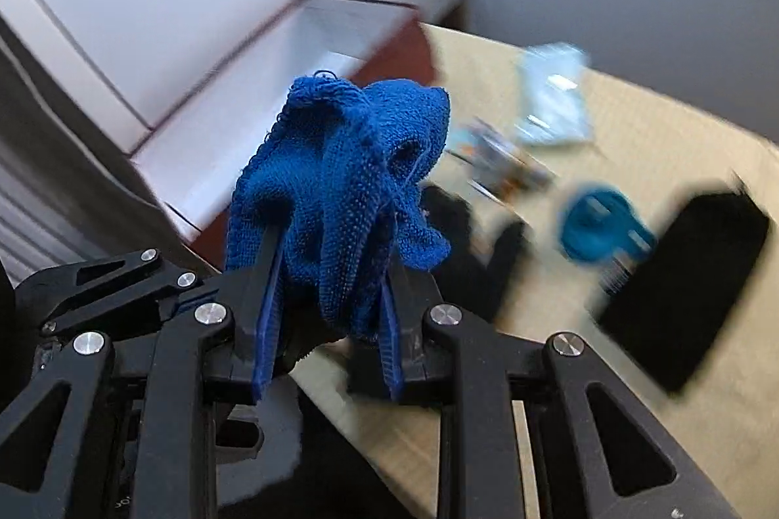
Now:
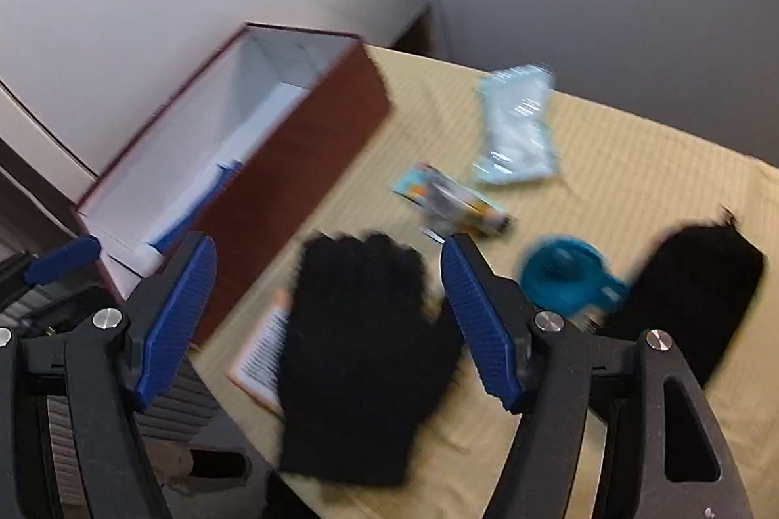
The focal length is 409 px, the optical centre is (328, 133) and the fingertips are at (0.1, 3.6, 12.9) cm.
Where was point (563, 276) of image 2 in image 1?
[597, 225]
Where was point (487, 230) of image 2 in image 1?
[529, 184]
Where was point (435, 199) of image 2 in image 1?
[485, 152]
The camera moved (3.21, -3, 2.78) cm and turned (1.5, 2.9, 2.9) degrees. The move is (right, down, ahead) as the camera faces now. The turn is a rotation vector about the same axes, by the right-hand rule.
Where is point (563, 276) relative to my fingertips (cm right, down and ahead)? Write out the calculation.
Same point in image 1: (597, 225)
Lens distortion: too large to triangulate
Estimated depth ≈ 22.6 cm
Right of the camera ≈ 15.5 cm
Down from the camera ≈ 9.5 cm
From the fingertips = (right, down, depth) - fingertips = (15.5, 9.5, 22.6) - (0.1, 3.6, 12.9) = (15.4, 5.9, 9.7) cm
Between the fingers? no
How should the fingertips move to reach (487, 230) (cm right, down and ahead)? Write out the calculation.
Same point in image 1: (529, 184)
Lens distortion: too large to triangulate
Estimated depth ≈ 28.1 cm
Right of the camera ≈ 11.8 cm
Down from the camera ≈ 7.3 cm
From the fingertips = (right, down, depth) - fingertips = (11.8, 7.3, 28.1) - (0.1, 3.6, 12.9) = (11.7, 3.7, 15.2) cm
Between the fingers? no
